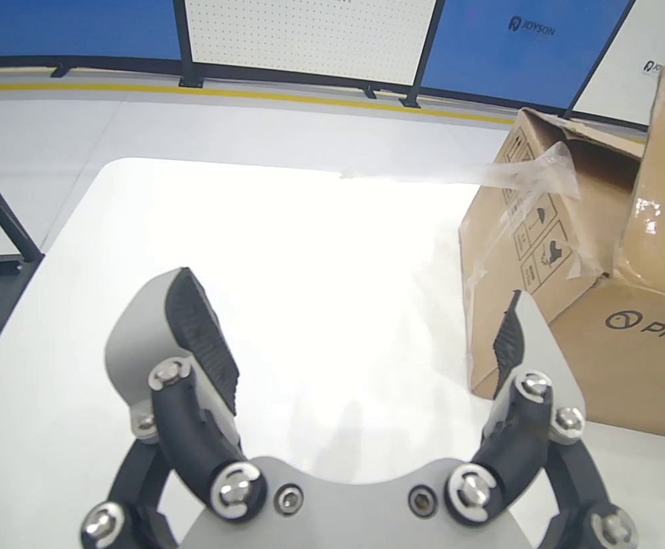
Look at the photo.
How far from the camera would you say the surface at [280, 296] is in cm? -> 31.7 cm.
distance camera the surface at [254, 312]
(in cm) -> 30.2 cm.
From where this photo was taken, how far away is the surface at [582, 41] in cm? -> 216.9 cm.
I need the depth offset of the surface at [259, 87] relative to the surface at [531, 181], please. (in cm) -> 189.0 cm.
Tell me the distance from the viewpoint to the surface at [298, 136]. (in cm) -> 179.1 cm.
Looking at this photo, what's the depth of the surface at [548, 408] in cm? -> 7.2 cm.
